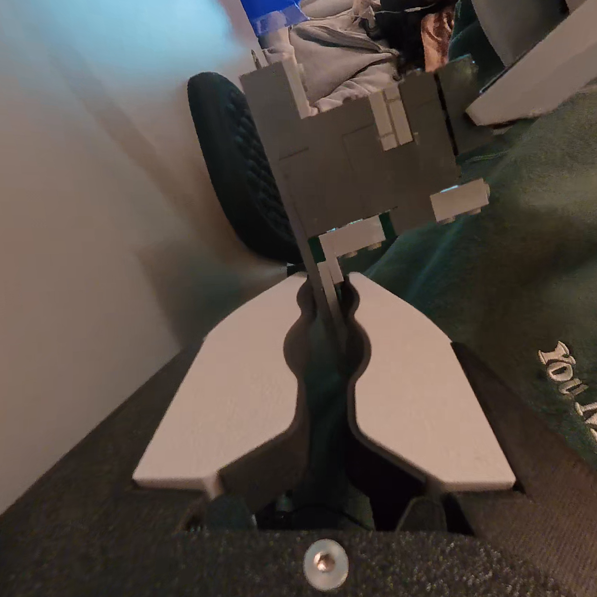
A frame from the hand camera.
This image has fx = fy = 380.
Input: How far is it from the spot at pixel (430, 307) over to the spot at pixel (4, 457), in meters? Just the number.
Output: 0.188
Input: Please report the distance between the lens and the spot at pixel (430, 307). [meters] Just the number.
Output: 0.209
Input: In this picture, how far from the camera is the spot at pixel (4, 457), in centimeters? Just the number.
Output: 8.8
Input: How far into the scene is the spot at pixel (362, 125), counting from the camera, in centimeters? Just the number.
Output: 10.7
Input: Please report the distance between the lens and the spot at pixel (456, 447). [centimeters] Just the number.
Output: 6.6
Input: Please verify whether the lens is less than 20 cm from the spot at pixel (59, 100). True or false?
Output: True.
